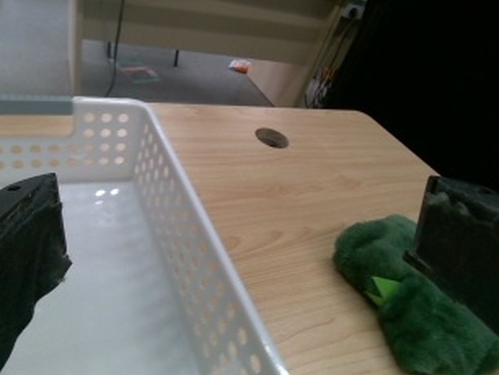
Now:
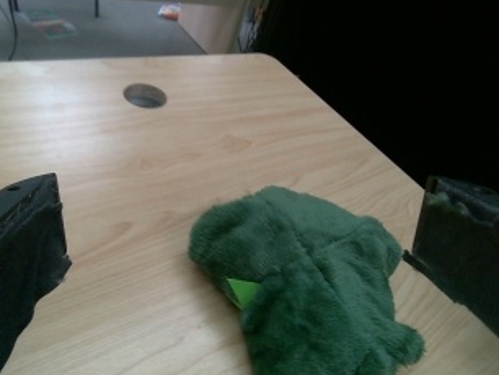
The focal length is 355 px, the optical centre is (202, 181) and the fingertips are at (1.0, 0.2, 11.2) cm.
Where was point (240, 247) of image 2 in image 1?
[382, 253]
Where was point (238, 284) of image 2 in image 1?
[382, 281]
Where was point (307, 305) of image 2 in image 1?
[442, 300]
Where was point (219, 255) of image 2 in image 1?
[364, 259]
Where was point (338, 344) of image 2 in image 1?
[471, 331]
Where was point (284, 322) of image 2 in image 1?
[423, 311]
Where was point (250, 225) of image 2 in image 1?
[388, 239]
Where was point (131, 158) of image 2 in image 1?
[271, 185]
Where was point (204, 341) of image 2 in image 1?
[349, 324]
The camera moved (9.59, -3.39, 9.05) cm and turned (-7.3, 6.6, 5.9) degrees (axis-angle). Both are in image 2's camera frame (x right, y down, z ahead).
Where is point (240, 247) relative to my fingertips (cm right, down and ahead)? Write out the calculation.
Same point in image 1: (382, 253)
Lens distortion: small
Corrected for the turn = (382, 253) rotated by (7.3, -6.6, -5.9) degrees = (335, 189)
Parallax in x = 335 − 240 = 95 px
Pixels from centre = 335 − 202 = 133 px
Depth = (focal length × move right − pixels from centre × move ahead) ÷ parallax = (355 × 9.59 − 133 × 9.05) ÷ 95 = (3404.45 − 1203.65) ÷ 95 = 2200.8 ÷ 95 = 23.2 cm
Right of the camera = (x − centre x) × depth ÷ focal length = (240 − 202) × 23.2 ÷ 355 = 2.5 cm
Down from the camera = (y − centre y) × depth ÷ focal length = (247 − 181) × 23.2 ÷ 355 = 4.3 cm
Offset = (right, down, depth) − fingertips = (2.5, 4.3, 23.2) − (1.0, 0.2, 11.2) = (1.5, 4.1, 12.0) cm
Between the fingers? no
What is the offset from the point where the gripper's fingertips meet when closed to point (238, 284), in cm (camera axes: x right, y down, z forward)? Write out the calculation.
Same point in image 1: (382, 281)
Lens distortion: small
Corrected for the turn = (382, 281) rotated by (7.3, -6.6, -5.9) degrees = (336, 215)
Parallax in x = 336 − 238 = 98 px
Pixels from centre = 336 − 202 = 134 px
Depth = (focal length × move right − pixels from centre × move ahead) ÷ parallax = (355 × 9.59 − 134 × 9.05) ÷ 98 = (3404.45 − 1212.7) ÷ 98 = 2191.75 ÷ 98 = 22.4 cm
Right of the camera = (x − centre x) × depth ÷ focal length = (238 − 202) × 22.4 ÷ 355 = 2.3 cm
Down from the camera = (y − centre y) × depth ÷ focal length = (284 − 181) × 22.4 ÷ 355 = 6.5 cm
Offset = (right, down, depth) − fingertips = (2.3, 6.5, 22.4) − (1.0, 0.2, 11.2) = (1.3, 6.3, 11.2) cm
Between the fingers? no
